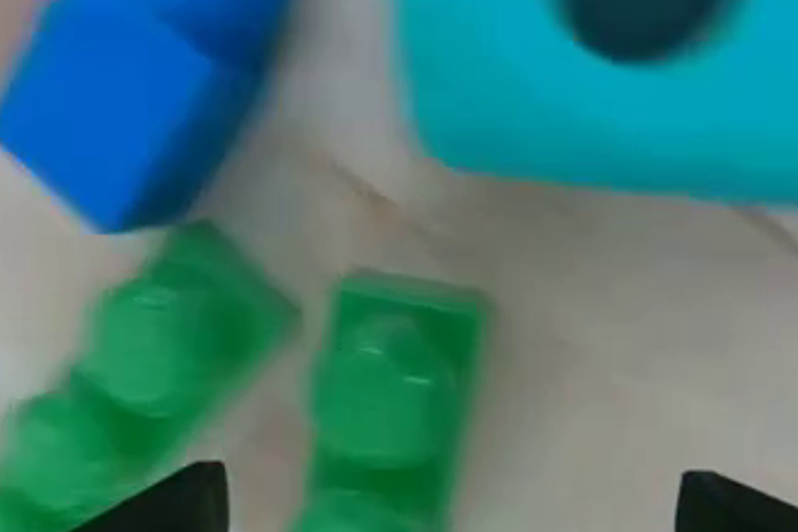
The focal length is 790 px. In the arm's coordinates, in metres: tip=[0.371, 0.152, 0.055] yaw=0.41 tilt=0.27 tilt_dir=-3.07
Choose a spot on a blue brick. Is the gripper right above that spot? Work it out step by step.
Blue brick: pixel (124, 105)
Where the gripper would land: (504, 375)
Offset right in the image ≈ -0.065 m
Offset up in the image ≈ 0.053 m
Image right, in the arm's axes = (cos(yaw), sin(yaw)) = (cos(0.41), sin(0.41)) = (0.917, 0.399)
Image up, in the arm's axes = (-sin(yaw), cos(yaw)) = (-0.399, 0.917)
Move = offset right × image right + offset up × image up = -0.065 × (0.917, 0.399) + 0.053 × (-0.399, 0.917) = (-0.081, 0.023) m
Target = tip + move = (0.371, 0.152) + (-0.081, 0.023) = (0.290, 0.175) m
Length of the move = √((-0.081)² + 0.023²) = 0.084 m
Lined up (within 0.02 m)? 0.084 ≥ 0.02, so no
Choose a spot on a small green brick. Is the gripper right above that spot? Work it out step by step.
Small green brick: pixel (392, 385)
Where the gripper would land: (504, 375)
Offset right in the image ≈ -0.015 m
Offset up in the image ≈ 0.008 m
Image right, in the arm's axes = (cos(yaw), sin(yaw)) = (cos(0.41), sin(0.41)) = (0.917, 0.399)
Image up, in the arm's axes = (-sin(yaw), cos(yaw)) = (-0.399, 0.917)
Move = offset right × image right + offset up × image up = -0.015 × (0.917, 0.399) + 0.008 × (-0.399, 0.917) = (-0.017, 0.001) m
Target = tip + move = (0.371, 0.152) + (-0.017, 0.001) = (0.354, 0.153) m
Length of the move = √((-0.017)² + 0.001²) = 0.017 m
Lined up (within 0.02 m)? 0.017 < 0.02, so yes
